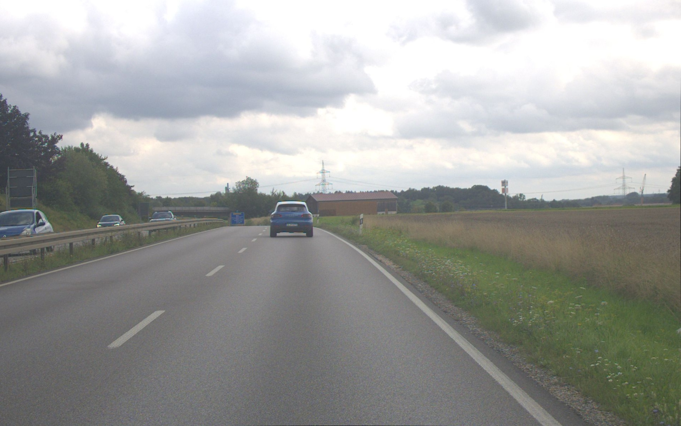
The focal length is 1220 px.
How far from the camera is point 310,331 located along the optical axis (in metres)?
14.0

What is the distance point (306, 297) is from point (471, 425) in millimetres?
10768

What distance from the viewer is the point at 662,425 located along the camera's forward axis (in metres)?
7.83

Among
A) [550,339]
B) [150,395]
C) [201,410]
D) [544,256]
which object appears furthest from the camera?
[544,256]

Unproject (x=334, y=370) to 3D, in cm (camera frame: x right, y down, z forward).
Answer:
(-3, 142, 1077)

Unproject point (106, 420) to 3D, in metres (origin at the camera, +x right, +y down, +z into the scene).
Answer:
(-1.59, 1.45, 8.37)

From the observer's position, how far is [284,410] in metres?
8.79

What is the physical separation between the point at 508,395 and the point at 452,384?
0.62 m

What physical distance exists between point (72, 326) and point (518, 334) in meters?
5.36

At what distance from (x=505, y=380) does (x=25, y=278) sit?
1578 centimetres

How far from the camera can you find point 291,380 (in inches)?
400

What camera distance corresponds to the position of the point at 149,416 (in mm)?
8447

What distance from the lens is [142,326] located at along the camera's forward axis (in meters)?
14.6

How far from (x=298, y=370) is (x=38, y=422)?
2946 millimetres

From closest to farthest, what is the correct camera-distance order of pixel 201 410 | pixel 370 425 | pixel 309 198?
1. pixel 370 425
2. pixel 201 410
3. pixel 309 198

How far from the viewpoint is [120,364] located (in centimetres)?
1119

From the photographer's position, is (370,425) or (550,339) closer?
(370,425)

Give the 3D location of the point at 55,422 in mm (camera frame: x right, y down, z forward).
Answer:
(-1951, 1463, 8390)

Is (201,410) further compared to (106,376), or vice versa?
(106,376)

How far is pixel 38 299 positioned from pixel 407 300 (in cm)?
573

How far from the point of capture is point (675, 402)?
878 centimetres

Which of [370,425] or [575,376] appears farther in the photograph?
[575,376]

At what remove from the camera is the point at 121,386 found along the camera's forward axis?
9.98 metres
